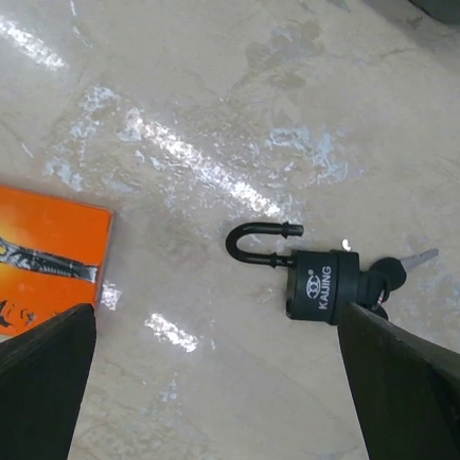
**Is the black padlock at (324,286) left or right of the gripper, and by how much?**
Right 3.1 inches

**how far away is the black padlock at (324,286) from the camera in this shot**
About 12.0 inches

